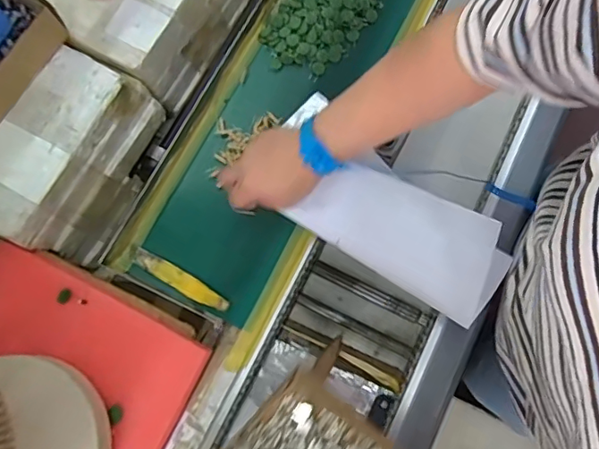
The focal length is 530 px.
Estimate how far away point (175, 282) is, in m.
0.598
